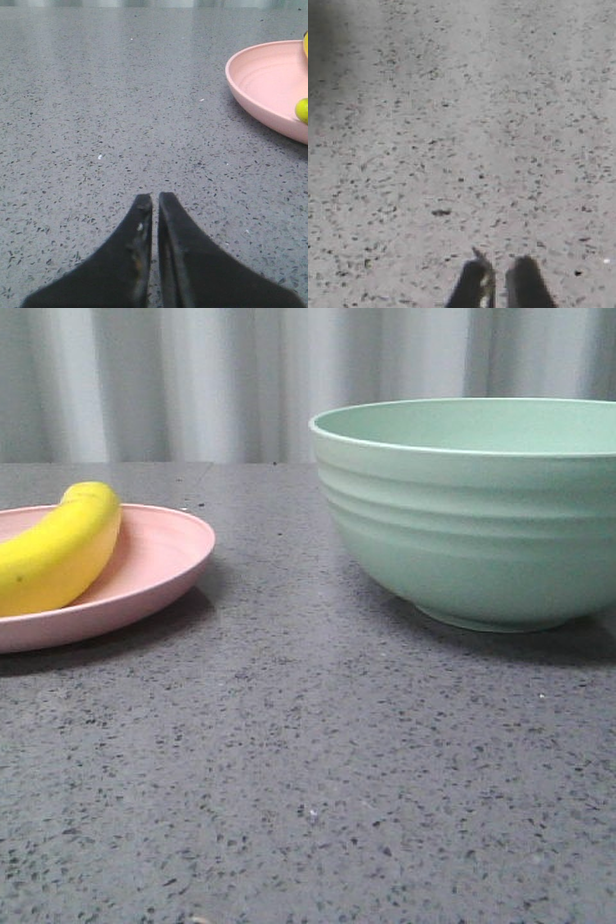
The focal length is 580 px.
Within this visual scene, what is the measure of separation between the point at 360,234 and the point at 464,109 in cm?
7.8

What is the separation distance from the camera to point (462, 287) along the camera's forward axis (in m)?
0.099

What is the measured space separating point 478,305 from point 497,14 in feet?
0.801

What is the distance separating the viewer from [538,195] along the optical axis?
0.651 feet

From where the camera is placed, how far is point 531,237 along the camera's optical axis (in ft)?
0.601

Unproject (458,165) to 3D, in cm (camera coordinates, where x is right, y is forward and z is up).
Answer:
(-0.1, 21.3, -0.4)

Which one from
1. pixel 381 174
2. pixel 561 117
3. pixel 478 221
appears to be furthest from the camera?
pixel 561 117

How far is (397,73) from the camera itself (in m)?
0.267

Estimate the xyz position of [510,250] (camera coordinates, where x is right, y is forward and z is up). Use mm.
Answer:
(15, 179, -30)

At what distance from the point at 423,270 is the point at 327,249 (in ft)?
0.103

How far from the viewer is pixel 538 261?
0.575ft

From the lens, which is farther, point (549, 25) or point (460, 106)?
point (549, 25)

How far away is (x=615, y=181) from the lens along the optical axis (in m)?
0.203

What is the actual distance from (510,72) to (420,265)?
119 mm

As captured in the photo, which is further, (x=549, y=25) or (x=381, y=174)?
(x=549, y=25)

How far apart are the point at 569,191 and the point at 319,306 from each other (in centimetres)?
8.9

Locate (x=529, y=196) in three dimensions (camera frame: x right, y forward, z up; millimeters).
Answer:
(23, 198, -15)

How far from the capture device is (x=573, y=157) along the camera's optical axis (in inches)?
8.43

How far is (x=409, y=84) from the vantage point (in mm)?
259

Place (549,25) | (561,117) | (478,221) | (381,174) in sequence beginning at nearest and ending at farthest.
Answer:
(478,221) < (381,174) < (561,117) < (549,25)

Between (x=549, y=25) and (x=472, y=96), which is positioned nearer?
(x=472, y=96)

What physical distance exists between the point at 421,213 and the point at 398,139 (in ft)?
0.140

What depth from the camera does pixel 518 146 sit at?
0.220 m
